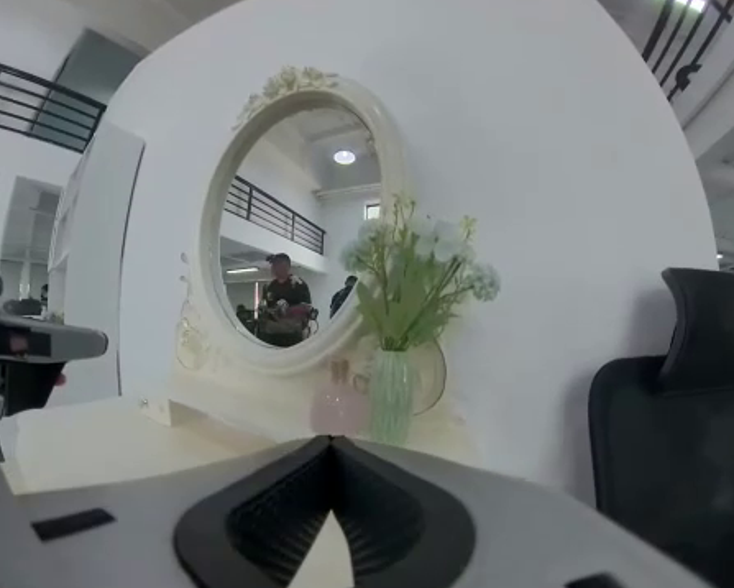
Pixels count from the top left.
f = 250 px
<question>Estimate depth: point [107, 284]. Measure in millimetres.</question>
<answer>740 mm.</answer>
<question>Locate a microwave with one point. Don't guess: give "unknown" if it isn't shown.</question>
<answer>unknown</answer>
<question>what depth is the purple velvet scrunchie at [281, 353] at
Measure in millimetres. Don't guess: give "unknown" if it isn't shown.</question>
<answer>unknown</answer>
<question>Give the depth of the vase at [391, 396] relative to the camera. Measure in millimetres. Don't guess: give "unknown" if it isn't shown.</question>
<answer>270 mm.</answer>
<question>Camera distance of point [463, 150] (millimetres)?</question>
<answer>392 mm.</answer>
